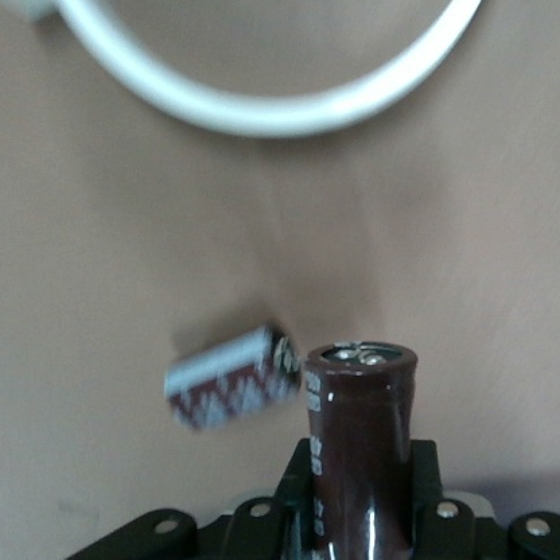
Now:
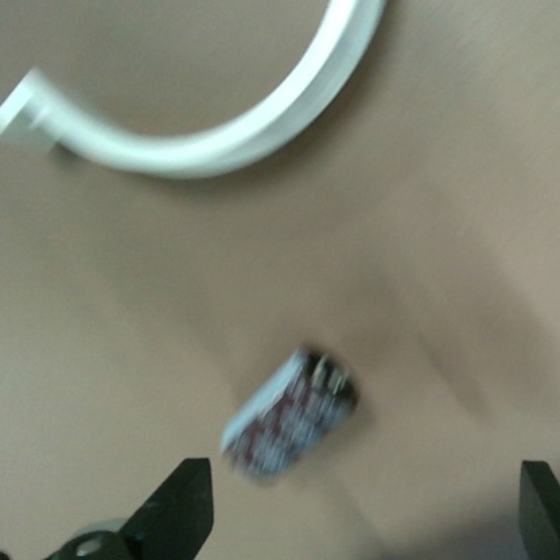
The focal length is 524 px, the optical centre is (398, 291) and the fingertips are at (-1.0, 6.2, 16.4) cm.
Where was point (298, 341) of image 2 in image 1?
[260, 313]
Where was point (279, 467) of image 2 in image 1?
[216, 423]
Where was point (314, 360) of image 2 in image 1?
[276, 341]
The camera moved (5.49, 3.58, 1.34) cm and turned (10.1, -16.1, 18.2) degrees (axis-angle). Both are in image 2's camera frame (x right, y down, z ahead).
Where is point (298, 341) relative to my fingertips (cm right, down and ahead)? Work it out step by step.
In image 1: (260, 313)
Lens distortion: small
Without the rotation = (260, 313) rotated by (-10.1, 16.1, -18.2) degrees = (435, 423)
Disparity in x = 435 − 298 = 137 px
Pixels from centre = 435 − 398 = 37 px
Depth = (focal length × move right − pixels from centre × move ahead) ÷ disparity = (524 × 5.49 − 37 × 1.34) ÷ 137 = (2876.76 − 49.58) ÷ 137 = 2827.18 ÷ 137 = 20.6 cm
Right of the camera = (x − centre x) × depth ÷ focal length = (298 − 398) × 20.6 ÷ 524 = -3.9 cm
Down from the camera = (y − centre y) × depth ÷ focal length = (341 − 291) × 20.6 ÷ 524 = 2.0 cm
Offset = (right, down, depth) − fingertips = (-3.9, 2.0, 20.6) − (-1.0, 6.2, 16.4) = (-2.9, -4.2, 4.2) cm
Would the fingertips close on that exact spot? no
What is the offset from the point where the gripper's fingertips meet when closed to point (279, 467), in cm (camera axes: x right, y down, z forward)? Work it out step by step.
In image 1: (216, 423)
Lens distortion: small
Without the rotation = (216, 423) rotated by (-10.1, 16.1, -18.2) degrees = (427, 547)
Disparity in x = 427 − 279 = 148 px
Pixels from centre = 427 − 398 = 29 px
Depth = (focal length × move right − pixels from centre × move ahead) ÷ disparity = (524 × 5.49 − 29 × 1.34) ÷ 148 = (2876.76 − 38.86) ÷ 148 = 2837.9 ÷ 148 = 19.2 cm
Right of the camera = (x − centre x) × depth ÷ focal length = (279 − 398) × 19.2 ÷ 524 = -4.4 cm
Down from the camera = (y − centre y) × depth ÷ focal length = (467 − 291) × 19.2 ÷ 524 = 6.4 cm
Offset = (right, down, depth) − fingertips = (-4.4, 6.4, 19.2) − (-1.0, 6.2, 16.4) = (-3.4, 0.2, 2.8) cm
Would the fingertips close on that exact spot? no
